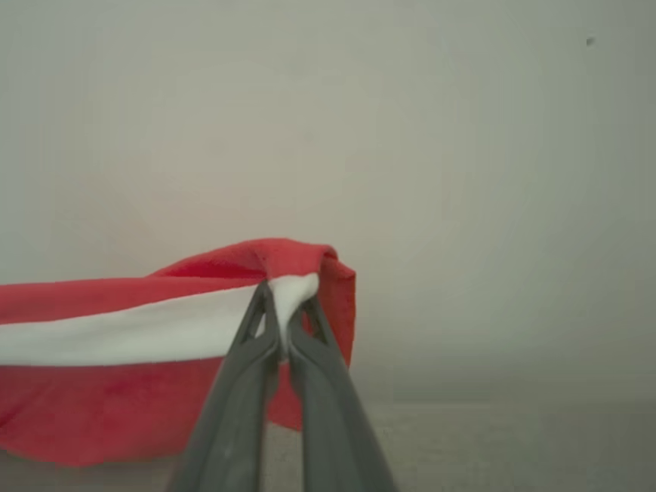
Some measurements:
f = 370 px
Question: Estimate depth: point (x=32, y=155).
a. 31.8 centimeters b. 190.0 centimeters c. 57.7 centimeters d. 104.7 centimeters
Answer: a. 31.8 centimeters

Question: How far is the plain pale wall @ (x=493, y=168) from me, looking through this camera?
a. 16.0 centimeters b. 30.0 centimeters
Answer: b. 30.0 centimeters

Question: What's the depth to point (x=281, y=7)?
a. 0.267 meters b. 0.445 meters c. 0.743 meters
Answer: a. 0.267 meters

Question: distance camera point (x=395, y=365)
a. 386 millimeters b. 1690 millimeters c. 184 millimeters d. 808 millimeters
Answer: a. 386 millimeters

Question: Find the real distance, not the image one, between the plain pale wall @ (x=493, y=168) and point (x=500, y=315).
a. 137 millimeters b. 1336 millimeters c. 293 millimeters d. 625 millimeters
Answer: a. 137 millimeters

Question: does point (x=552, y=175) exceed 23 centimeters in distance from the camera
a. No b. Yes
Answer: b. Yes

